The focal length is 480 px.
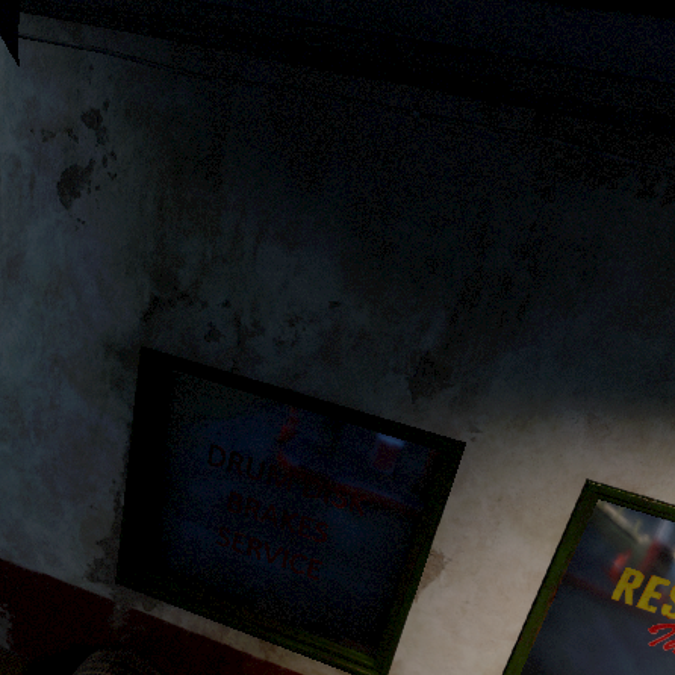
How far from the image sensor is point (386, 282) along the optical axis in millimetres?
2233

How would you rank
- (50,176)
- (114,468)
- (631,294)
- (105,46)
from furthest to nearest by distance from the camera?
(114,468) → (50,176) → (105,46) → (631,294)

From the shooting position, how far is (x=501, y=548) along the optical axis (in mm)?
2418

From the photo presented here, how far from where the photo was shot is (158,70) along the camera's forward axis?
2.23 metres

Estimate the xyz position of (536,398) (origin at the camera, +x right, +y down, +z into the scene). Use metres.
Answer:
(0.91, 0.28, 2.21)

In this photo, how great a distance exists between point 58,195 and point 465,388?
2.26 meters

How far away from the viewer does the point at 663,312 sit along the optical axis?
6.65 ft

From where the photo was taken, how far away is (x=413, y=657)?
2678 mm

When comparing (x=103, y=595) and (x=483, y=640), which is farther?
(x=103, y=595)

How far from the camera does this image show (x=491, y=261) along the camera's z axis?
2119 mm

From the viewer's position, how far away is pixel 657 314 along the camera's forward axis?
2032 mm

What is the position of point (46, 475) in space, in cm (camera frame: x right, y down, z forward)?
(-179, 85, 294)

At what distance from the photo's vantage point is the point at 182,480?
2.79 metres

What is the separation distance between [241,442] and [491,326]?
4.76 ft

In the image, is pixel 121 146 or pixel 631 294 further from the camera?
pixel 121 146

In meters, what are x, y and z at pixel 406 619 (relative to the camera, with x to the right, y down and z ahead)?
(0.37, 1.53, 2.60)

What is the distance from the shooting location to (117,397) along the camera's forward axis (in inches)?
106

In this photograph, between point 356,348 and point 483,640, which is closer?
point 356,348

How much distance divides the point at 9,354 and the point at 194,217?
145cm

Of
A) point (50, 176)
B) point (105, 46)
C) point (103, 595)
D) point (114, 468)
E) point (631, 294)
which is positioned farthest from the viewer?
point (103, 595)

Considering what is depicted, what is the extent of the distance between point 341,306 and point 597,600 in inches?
77.2

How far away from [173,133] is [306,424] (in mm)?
1561

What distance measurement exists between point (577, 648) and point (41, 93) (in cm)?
391
